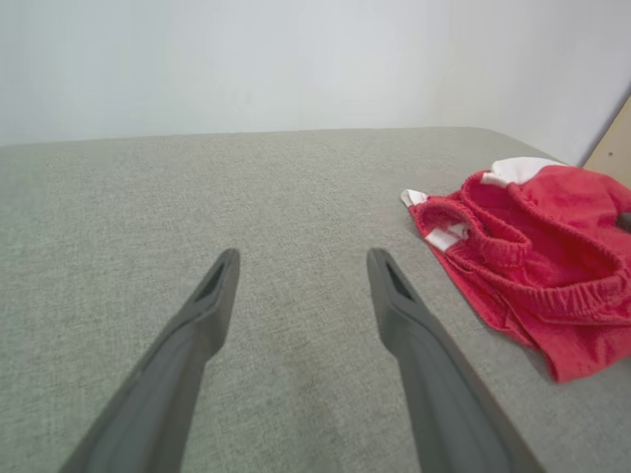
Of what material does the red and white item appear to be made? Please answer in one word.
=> Fabric
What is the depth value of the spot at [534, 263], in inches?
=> 8.4 inches, roughly.
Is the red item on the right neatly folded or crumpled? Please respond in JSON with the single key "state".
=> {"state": "crumpled"}
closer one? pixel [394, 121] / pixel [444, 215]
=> Pixel [444, 215] is nearer.
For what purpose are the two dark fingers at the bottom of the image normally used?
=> Gripping and holding objects
